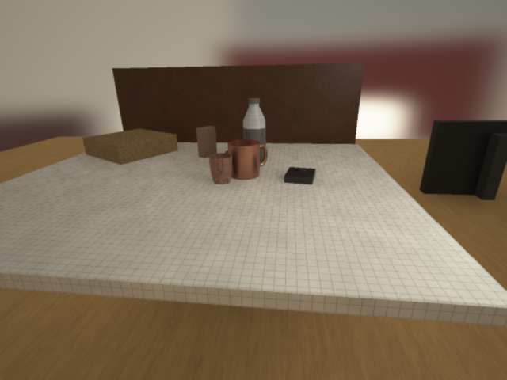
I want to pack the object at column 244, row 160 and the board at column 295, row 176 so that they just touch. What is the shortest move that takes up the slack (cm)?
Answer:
6
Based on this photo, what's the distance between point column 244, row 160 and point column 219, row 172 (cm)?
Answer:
7
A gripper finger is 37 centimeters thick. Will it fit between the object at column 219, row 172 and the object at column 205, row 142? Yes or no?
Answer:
no
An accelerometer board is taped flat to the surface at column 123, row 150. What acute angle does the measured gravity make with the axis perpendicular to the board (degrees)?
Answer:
89
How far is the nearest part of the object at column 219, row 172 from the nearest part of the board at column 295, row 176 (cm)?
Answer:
13
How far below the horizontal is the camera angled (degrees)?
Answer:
21
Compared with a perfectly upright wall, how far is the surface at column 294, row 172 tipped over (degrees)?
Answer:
90
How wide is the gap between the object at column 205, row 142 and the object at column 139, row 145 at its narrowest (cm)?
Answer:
13
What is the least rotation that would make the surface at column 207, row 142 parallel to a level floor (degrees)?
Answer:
90
